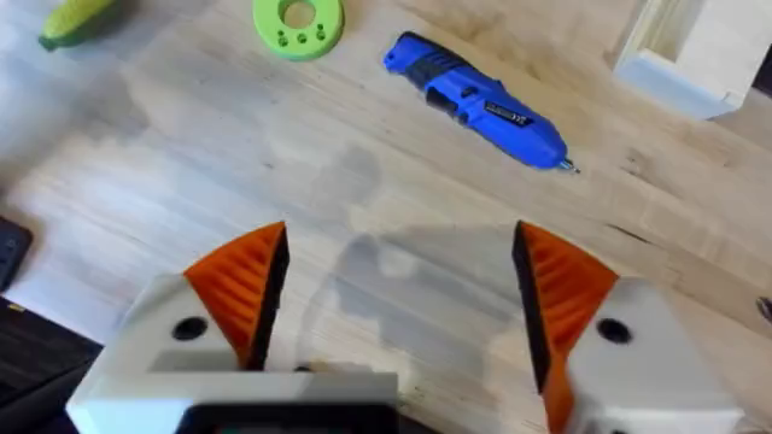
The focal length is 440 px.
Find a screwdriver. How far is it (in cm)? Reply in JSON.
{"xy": [477, 99], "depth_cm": 42.8}
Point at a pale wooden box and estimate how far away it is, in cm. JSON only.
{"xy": [694, 54], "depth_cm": 42.8}
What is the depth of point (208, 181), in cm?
45.6
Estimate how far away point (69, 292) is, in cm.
44.9
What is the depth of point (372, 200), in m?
0.463
